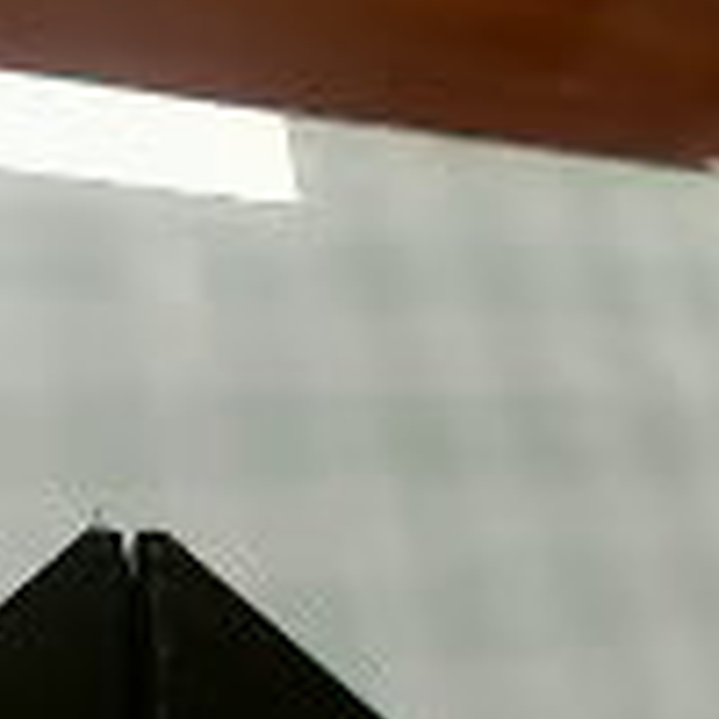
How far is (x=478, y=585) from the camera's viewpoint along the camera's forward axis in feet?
2.249

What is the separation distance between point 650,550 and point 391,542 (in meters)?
0.142

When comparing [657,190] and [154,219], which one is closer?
[154,219]

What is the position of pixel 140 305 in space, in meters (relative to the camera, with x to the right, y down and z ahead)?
(-0.081, -0.020, 0.638)

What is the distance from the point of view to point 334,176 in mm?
733

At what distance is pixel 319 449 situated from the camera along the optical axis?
666 mm

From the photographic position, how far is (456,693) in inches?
25.77

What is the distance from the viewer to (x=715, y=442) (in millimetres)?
820

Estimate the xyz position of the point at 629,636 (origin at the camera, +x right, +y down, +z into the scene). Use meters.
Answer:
(0.109, 0.113, 0.725)

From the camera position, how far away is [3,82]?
63.8 centimetres

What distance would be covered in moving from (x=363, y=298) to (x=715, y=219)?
262mm

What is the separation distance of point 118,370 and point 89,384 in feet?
0.049

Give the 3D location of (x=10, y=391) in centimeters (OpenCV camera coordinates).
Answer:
(-11.9, 1.1, 58.6)

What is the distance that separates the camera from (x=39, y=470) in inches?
22.90

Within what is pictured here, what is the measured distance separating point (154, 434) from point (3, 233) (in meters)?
0.090

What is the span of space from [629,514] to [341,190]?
186mm

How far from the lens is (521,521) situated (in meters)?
0.716

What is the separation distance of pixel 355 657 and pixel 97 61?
10.04 inches

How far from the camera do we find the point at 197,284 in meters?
0.660
